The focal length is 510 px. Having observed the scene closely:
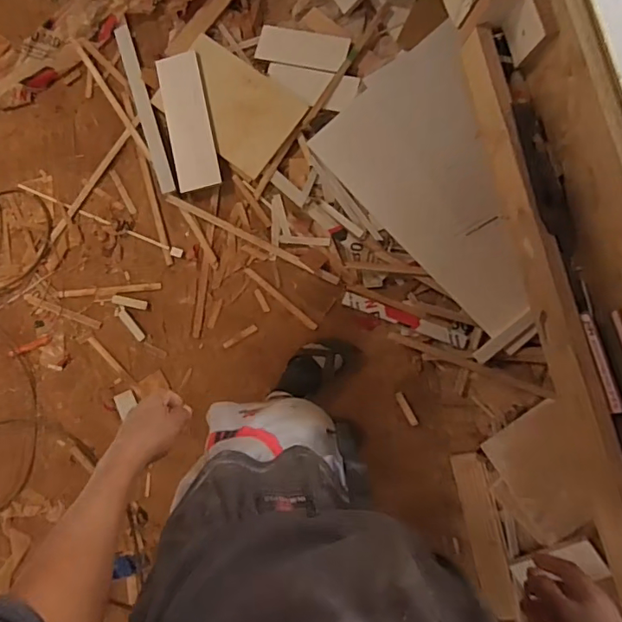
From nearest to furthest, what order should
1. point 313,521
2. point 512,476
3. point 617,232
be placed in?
point 313,521
point 617,232
point 512,476

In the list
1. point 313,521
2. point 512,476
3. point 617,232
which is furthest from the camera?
point 512,476

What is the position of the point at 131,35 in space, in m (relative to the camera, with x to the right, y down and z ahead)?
(-0.482, -0.738, 1.251)

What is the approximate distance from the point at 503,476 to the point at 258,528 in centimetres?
94.9

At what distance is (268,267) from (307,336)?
195 millimetres

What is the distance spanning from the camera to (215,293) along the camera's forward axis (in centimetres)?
125.7

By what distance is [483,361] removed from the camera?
1.223m

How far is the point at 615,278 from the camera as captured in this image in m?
0.703

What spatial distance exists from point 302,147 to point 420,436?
744mm

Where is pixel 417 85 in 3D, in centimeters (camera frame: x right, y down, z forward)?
(22.8, -51.1, 116.6)

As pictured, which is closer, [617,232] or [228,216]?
[617,232]

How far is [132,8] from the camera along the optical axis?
4.114 ft

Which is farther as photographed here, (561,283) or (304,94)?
(304,94)

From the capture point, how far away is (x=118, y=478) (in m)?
0.438

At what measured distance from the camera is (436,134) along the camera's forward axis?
119.3cm

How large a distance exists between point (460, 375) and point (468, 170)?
0.462m

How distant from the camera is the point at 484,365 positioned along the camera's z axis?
1227 millimetres

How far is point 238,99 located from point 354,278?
53.6 cm

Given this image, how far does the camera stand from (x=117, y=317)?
4.069 feet

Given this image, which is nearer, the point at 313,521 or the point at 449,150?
the point at 313,521

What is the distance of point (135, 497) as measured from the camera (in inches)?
48.03

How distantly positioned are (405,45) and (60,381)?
3.917 ft

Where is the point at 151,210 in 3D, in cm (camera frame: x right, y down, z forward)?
(-41.7, -26.3, 125.2)
